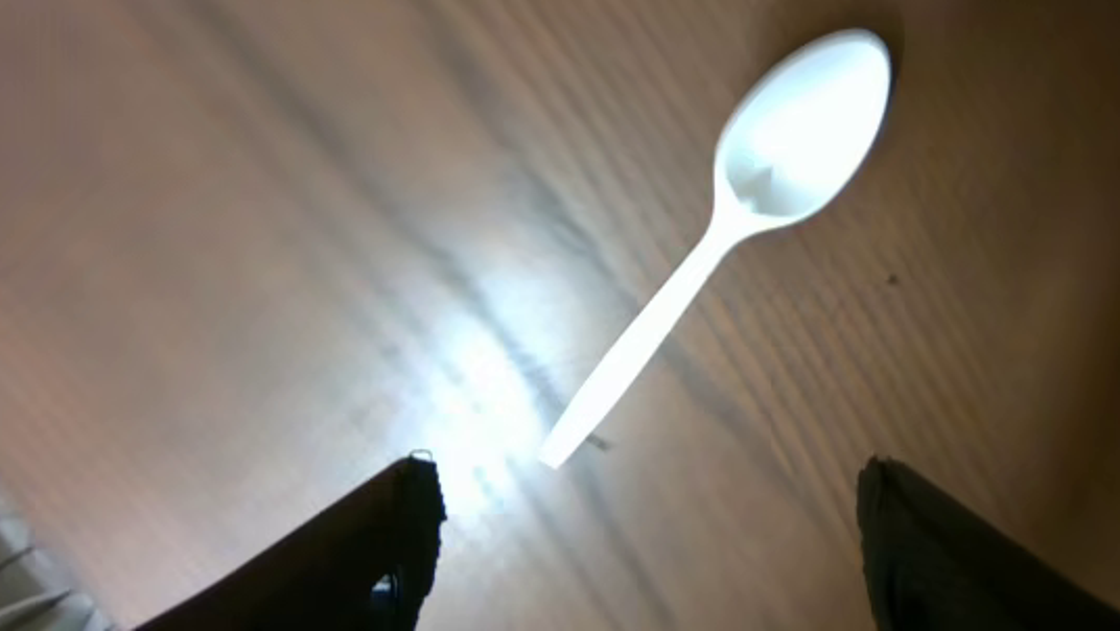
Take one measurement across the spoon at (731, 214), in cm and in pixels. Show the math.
Real size ≈ 14.7 cm
Edges: (566, 407), (880, 41)
Size in the image = √((880 − 566)² + (407 − 41)²) = 482 px
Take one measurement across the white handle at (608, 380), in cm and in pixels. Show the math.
Real size ≈ 10.2 cm
Edges: (547, 465), (723, 226)
Size in the image = √((723 − 547)² + (465 − 226)²) = 297 px
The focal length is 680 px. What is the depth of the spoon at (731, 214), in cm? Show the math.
Distance = focal length × real size ÷ size in the image = 680 × 14.7 ÷ 482 = 20.7 cm
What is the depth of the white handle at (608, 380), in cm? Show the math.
Distance = focal length × real size ÷ size in the image = 680 × 10.2 ÷ 297 = 23.4 cm
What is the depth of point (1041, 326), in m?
0.21
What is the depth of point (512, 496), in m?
0.24
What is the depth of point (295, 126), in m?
0.21
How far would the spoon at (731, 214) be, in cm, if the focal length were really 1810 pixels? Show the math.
Distance = focal length × real size ÷ size in the image = 1810 × 14.7 ÷ 482 = 55.2 cm
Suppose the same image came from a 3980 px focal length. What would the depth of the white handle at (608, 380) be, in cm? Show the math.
Distance = focal length × real size ÷ size in the image = 3980 × 10.2 ÷ 297 = 136.7 cm
